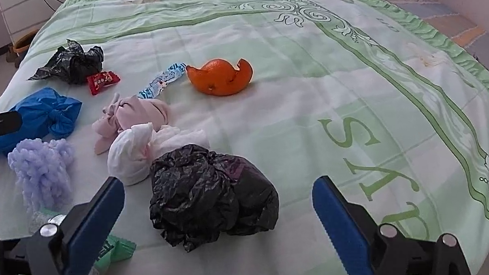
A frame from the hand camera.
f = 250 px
Checking: how far is the crumpled black bag at [210, 194] from the purple fluffy cloth at [43, 170]? I need it in centimeters. Roughly is fine. Write numbers in words.
Thirteen centimetres

Width of the orange peel please. I need it in centimeters. Roughly is fine. Write numbers in words.
Four centimetres

Tell which is farther away: the orange peel or the green wrapper.
The orange peel

What does the orange peel measure lengthwise? I need it in centimeters. Roughly is fine. Write numbers in words.
Seven centimetres

Need depth of the purple fluffy cloth from the camera. I need it in centimeters. Roughly is fine. Write numbers in words.
Fifteen centimetres

